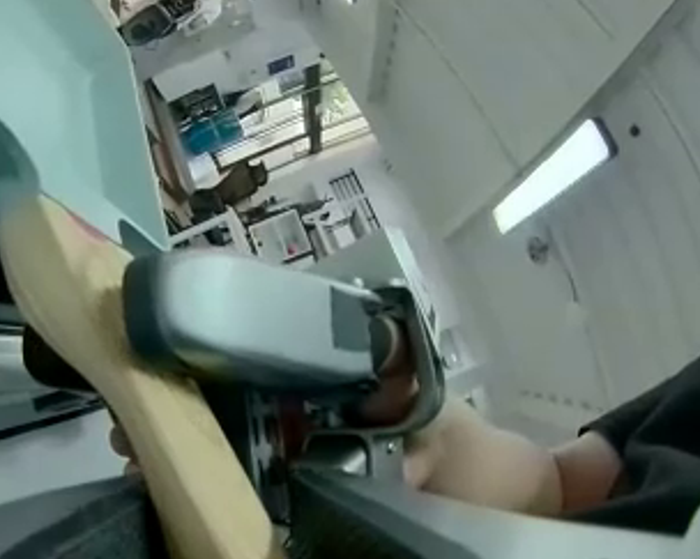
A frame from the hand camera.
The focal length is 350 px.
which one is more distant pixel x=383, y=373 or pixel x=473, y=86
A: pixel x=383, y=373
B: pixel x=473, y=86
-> B
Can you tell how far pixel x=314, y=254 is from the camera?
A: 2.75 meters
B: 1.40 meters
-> A
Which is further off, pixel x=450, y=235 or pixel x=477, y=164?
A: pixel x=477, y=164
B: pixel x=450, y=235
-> B
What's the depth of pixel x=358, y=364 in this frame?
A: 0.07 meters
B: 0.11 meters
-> B
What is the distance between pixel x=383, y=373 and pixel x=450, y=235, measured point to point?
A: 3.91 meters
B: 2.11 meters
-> A
